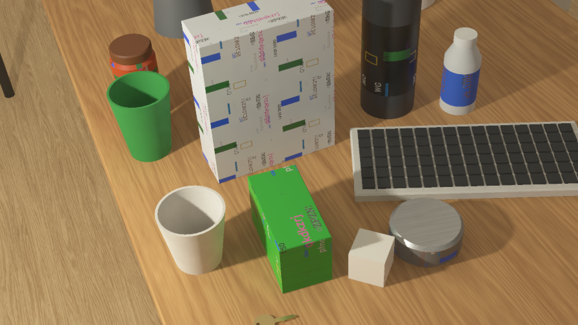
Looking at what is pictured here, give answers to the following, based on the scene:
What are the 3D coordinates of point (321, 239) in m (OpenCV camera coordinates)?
(0.035, 0.082, 0.833)

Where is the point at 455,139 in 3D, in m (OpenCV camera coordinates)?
(0.217, -0.030, 1.024)

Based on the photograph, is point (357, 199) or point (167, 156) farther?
point (167, 156)

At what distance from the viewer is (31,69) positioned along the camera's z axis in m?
2.270

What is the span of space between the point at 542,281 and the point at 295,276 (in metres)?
0.274

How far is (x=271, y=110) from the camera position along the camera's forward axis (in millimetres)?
967

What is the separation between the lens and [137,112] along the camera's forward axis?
0.973 m

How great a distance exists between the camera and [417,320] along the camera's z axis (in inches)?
33.00

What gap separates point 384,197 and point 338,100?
0.211 metres

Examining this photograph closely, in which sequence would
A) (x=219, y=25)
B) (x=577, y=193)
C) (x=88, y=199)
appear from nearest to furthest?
1. (x=219, y=25)
2. (x=577, y=193)
3. (x=88, y=199)

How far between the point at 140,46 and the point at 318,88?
253 mm

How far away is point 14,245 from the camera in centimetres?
176.6

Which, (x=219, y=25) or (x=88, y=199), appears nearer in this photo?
(x=219, y=25)

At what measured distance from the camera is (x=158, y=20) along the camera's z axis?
3.379 feet

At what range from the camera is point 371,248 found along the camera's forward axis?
0.861m

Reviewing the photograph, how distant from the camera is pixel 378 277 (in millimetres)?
864

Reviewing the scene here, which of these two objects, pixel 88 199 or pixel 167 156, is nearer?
pixel 167 156

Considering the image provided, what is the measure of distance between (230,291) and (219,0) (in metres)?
0.631

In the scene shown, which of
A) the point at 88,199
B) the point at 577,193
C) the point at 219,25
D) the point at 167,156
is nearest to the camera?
the point at 219,25

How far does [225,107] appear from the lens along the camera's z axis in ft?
3.061

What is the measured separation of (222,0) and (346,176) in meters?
0.484

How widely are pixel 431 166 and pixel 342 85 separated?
0.221 metres

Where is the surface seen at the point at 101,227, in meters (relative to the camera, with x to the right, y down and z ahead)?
(-0.429, 0.150, 1.793)
